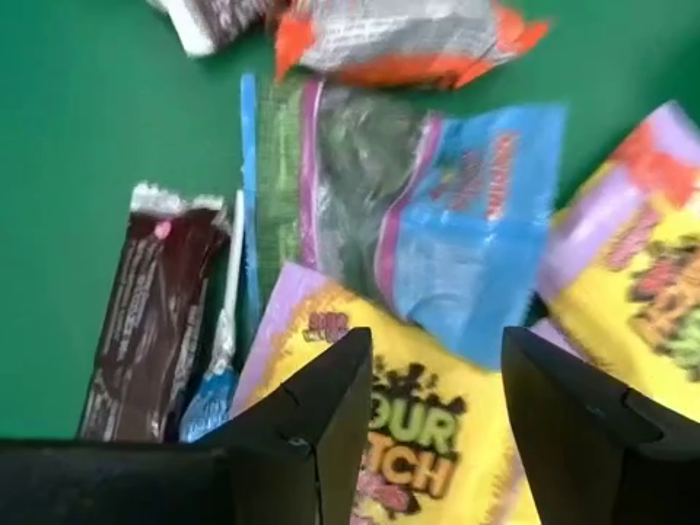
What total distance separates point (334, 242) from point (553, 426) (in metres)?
0.077

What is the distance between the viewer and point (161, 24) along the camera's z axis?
14.5 centimetres

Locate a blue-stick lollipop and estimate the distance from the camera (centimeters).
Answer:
(222,363), 13.2 centimeters

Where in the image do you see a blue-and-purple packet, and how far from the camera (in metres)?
(439, 219), 0.128 metres

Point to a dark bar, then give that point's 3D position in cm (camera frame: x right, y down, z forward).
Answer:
(146, 328), at (-5.6, 1.8, 13.2)

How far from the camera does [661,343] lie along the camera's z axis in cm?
12.5

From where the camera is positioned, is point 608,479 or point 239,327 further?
point 239,327

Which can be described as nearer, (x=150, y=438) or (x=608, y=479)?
(x=608, y=479)

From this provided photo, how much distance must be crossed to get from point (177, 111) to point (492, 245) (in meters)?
0.100

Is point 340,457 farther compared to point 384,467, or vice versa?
point 384,467

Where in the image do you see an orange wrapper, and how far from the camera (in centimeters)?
(395,29), 12.5 centimeters

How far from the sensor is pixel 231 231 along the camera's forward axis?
0.139 m

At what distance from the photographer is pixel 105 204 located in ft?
0.461

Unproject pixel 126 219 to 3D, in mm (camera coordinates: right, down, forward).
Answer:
(-65, -12, 140)

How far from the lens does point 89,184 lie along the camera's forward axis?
141mm

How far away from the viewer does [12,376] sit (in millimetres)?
136

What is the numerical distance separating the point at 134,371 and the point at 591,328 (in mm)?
127

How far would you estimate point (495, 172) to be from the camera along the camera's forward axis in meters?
0.127

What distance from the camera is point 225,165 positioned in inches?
5.61

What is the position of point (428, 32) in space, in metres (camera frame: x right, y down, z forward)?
(0.021, -0.062, 0.127)

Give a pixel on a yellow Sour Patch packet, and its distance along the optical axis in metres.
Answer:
[403, 416], 0.129 metres

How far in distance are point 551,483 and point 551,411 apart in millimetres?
12
